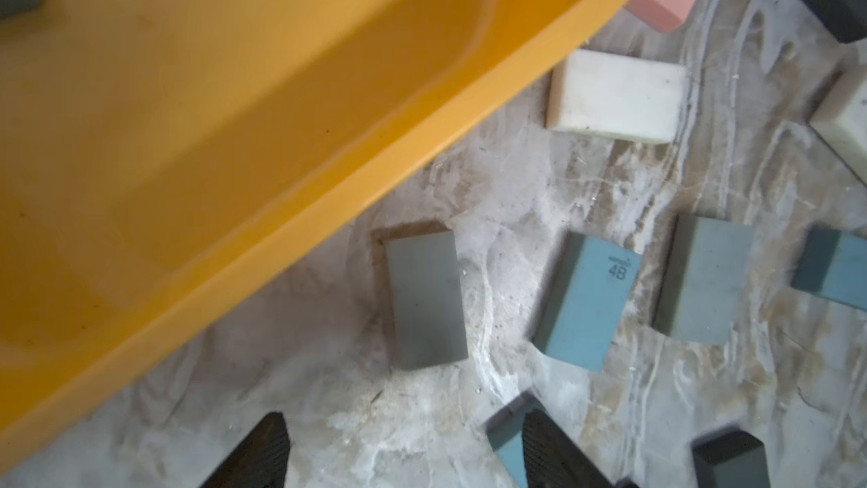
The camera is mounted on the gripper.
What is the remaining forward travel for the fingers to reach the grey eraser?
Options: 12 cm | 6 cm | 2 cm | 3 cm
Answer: 3 cm
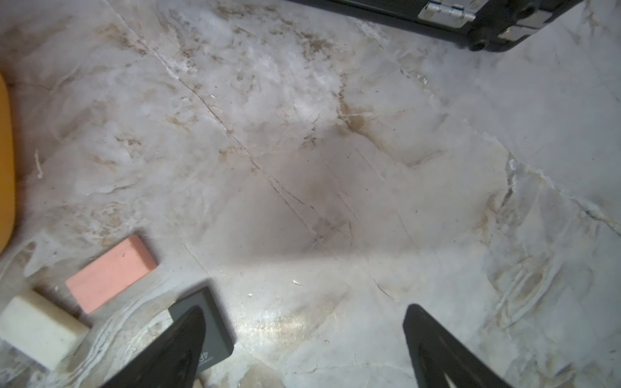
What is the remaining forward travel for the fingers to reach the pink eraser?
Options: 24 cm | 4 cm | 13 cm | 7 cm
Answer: 4 cm
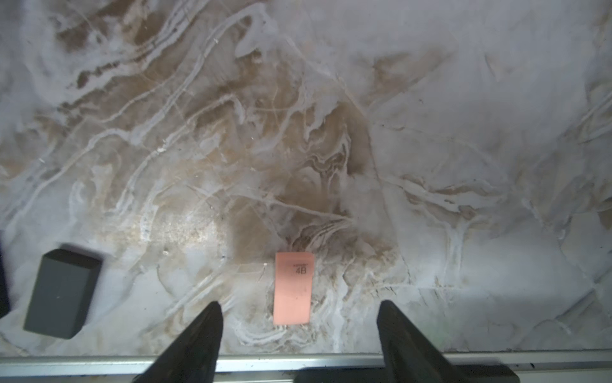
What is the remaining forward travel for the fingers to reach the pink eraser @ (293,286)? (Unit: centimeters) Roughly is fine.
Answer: 4 cm.
